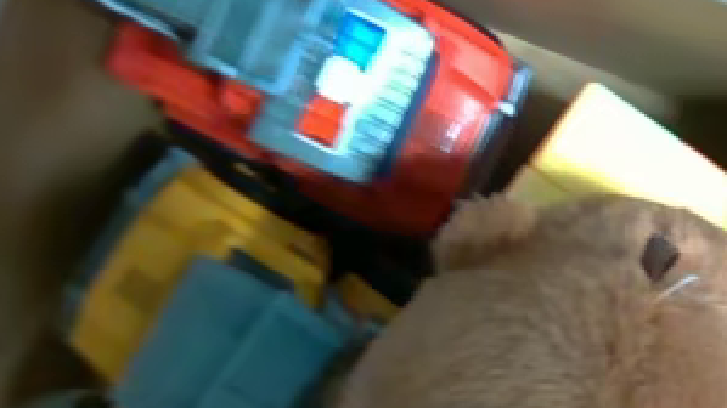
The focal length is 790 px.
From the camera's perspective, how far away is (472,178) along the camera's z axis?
19.5cm

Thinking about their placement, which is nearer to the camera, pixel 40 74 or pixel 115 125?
pixel 40 74

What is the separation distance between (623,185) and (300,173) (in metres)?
0.078

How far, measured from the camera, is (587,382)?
0.343 feet

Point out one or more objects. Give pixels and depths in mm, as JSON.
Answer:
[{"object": "brown plush toy", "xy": [596, 387], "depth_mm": 104}, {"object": "yellow block", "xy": [647, 168], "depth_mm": 175}, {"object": "red toy truck", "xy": [319, 47], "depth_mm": 167}]

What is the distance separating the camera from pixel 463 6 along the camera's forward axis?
0.207m

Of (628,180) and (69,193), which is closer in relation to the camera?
(628,180)

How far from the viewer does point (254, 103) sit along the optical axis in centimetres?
18.0

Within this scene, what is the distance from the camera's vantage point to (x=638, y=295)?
0.374ft

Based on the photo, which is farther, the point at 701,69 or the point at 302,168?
the point at 302,168

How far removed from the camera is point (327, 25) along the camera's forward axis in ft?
0.544

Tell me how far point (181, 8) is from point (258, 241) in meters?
0.055

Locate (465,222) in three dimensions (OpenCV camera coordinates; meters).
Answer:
(0.017, 0.003, 0.132)

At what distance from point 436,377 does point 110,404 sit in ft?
0.340

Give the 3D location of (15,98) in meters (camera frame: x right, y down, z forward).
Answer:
(-0.079, -0.024, 0.193)

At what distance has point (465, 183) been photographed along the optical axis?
19.5 centimetres

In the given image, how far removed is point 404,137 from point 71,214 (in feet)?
0.322

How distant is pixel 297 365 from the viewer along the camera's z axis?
0.165 meters
